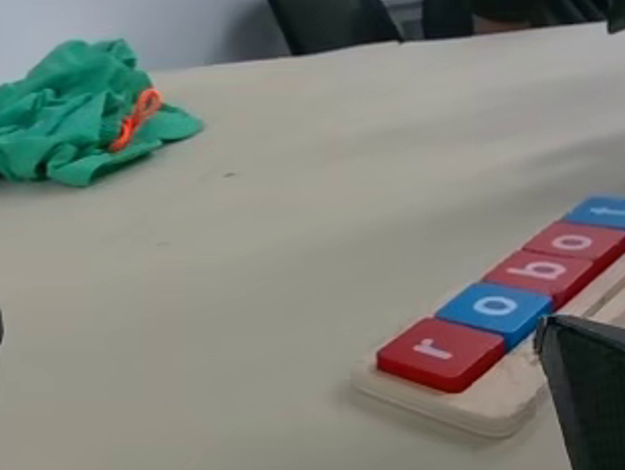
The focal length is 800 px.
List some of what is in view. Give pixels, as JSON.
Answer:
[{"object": "chair", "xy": [317, 3]}]

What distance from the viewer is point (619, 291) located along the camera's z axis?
28.8 centimetres

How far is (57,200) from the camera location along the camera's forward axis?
542 millimetres

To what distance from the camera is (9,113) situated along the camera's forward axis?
640 millimetres

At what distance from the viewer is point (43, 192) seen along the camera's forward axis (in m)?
0.571

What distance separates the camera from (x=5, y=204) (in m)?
0.563

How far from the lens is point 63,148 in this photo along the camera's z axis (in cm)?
57.7

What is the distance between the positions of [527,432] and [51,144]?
0.450 meters

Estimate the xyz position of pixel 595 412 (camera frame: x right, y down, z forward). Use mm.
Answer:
(31, 20, 92)

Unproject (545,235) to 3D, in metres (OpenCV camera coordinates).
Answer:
(0.092, 0.001, 0.333)

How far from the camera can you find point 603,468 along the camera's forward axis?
8.9 cm

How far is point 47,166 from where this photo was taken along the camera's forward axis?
1.934 ft
